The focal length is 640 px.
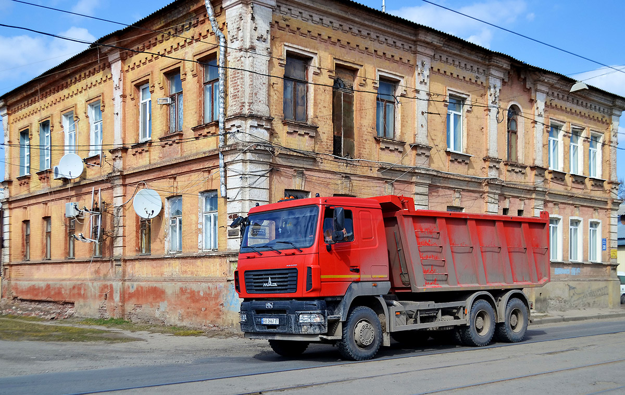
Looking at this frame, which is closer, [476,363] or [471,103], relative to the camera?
[476,363]

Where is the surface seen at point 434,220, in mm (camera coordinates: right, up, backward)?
(2457, -468, -12961)

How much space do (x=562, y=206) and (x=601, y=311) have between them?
172 inches

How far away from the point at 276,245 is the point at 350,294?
1.55m

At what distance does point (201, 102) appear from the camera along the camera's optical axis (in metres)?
17.8

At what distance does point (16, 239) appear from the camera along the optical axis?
27.1 metres

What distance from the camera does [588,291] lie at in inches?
1035

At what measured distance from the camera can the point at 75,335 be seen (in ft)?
53.7

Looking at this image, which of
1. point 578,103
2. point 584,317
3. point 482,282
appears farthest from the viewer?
point 578,103

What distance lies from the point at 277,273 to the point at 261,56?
7.10 meters

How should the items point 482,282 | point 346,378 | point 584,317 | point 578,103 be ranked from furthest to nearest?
1. point 578,103
2. point 584,317
3. point 482,282
4. point 346,378

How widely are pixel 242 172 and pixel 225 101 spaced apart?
6.88ft

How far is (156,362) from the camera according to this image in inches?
454

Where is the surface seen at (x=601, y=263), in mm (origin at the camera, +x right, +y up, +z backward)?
(12358, -2842, -27453)

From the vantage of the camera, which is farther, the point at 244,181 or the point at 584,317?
the point at 584,317

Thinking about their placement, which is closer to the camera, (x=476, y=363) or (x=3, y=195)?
(x=476, y=363)

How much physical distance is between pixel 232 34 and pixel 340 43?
11.2ft

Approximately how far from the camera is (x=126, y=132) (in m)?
20.6

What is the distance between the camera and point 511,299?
14.3 metres

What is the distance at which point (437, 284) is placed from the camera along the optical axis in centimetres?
1275

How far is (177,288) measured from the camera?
58.3 feet

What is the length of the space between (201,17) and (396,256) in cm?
916

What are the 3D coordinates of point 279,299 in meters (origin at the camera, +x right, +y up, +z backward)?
(-0.57, -1.78, -11.19)
